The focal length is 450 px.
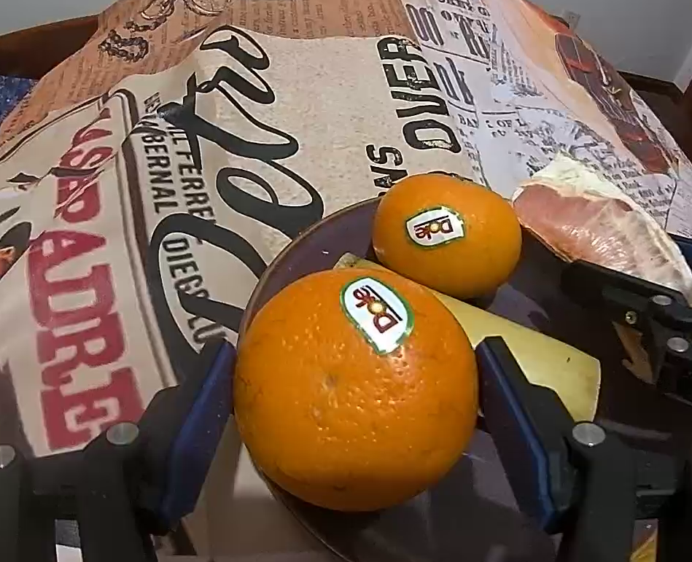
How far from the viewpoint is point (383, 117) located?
0.28 meters

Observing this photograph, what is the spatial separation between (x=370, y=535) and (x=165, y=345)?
0.10 m

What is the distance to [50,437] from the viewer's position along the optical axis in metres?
0.12

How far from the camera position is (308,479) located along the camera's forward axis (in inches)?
3.94

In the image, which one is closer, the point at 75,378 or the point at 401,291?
the point at 401,291

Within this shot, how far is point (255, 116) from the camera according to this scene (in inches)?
10.32

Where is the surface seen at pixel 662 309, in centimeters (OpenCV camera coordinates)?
(10.2, 1.2, 11.9)

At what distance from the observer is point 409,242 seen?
0.16 metres

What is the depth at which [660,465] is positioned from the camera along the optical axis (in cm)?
6.7

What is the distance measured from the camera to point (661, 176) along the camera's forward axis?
282 mm

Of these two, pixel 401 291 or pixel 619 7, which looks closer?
pixel 401 291

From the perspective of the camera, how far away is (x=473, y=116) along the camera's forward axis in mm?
312

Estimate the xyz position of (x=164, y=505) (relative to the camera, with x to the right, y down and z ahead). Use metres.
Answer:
(-0.032, 0.040, 0.068)

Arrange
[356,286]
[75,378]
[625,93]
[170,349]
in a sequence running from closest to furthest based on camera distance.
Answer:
[356,286]
[75,378]
[170,349]
[625,93]

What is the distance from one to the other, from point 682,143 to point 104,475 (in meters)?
2.10

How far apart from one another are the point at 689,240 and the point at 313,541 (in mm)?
195

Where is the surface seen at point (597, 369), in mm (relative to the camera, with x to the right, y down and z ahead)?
(89, 34, 140)

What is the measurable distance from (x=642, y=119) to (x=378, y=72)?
33.5 cm

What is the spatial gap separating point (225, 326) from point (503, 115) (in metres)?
0.27

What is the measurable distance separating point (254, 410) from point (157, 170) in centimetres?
15.3

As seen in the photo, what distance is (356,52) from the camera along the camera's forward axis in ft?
1.00

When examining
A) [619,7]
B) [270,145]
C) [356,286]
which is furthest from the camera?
[619,7]

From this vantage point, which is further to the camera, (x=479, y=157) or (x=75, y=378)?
(x=479, y=157)
